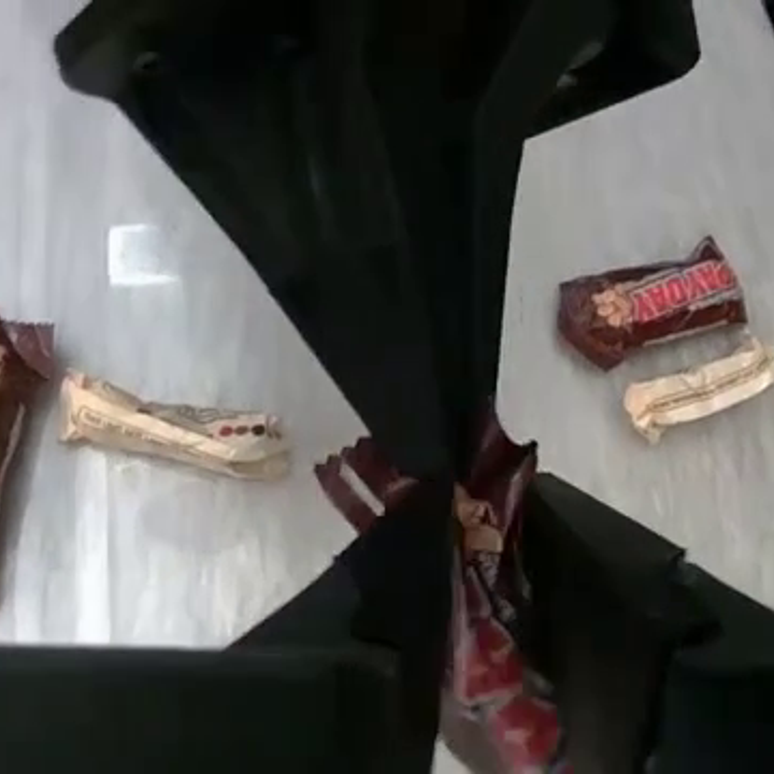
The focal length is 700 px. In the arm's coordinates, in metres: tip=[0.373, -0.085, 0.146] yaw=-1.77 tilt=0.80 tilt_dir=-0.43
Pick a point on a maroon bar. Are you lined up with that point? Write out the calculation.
Maroon bar: pixel (471, 613)
Going straight down, the gripper lands at: (489, 515)
Offset right in the image ≈ -0.006 m
Offset up in the image ≈ -0.016 m
Image right, in the arm's axes = (cos(yaw), sin(yaw)) = (cos(-1.77), sin(-1.77)) = (-0.198, -0.980)
Image up, in the arm's axes = (-sin(yaw), cos(yaw)) = (0.980, -0.198)
Move = offset right × image right + offset up × image up = -0.006 × (-0.198, -0.980) + (-0.016) × (0.980, -0.198) = (-0.014, 0.009) m
Target = tip + move = (0.373, -0.085) + (-0.014, 0.009) = (0.359, -0.076) m
Distance to move = √((-0.014)² + 0.009²) = 0.017 m
Lined up (within 0.02 m)? 0.017 < 0.02, so yes
